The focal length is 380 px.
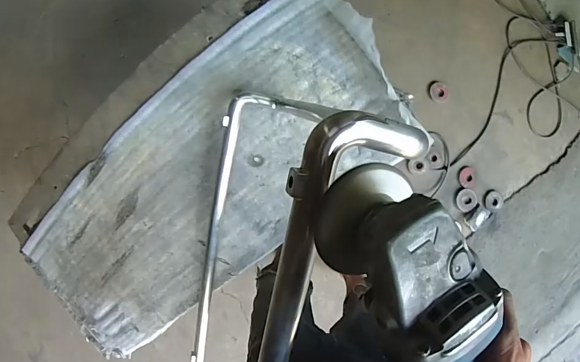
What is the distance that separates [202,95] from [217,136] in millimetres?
84

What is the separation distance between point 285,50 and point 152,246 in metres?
0.46

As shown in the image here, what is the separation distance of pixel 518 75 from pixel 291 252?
139.2 centimetres

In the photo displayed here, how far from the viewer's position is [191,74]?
0.67 meters

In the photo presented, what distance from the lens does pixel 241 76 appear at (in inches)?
26.25

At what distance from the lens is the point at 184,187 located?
2.306 feet

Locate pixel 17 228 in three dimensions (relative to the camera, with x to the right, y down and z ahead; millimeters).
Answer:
(-659, 82, 733)

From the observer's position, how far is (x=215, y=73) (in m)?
0.67

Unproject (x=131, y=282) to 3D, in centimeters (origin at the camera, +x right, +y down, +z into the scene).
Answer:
(-34.3, 20.9, 73.7)

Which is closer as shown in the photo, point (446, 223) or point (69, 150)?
point (446, 223)

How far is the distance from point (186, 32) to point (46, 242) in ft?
1.84

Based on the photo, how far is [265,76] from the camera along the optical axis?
66.3 cm

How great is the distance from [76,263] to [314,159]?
0.73 m

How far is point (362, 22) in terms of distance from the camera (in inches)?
23.77

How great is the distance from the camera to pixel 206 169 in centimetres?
69.6

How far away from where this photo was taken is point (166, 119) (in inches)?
27.20

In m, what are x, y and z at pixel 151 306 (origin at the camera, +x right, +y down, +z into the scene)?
(-0.303, 0.263, 0.744)

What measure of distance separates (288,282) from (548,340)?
158.2cm

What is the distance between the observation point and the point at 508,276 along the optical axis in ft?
4.21
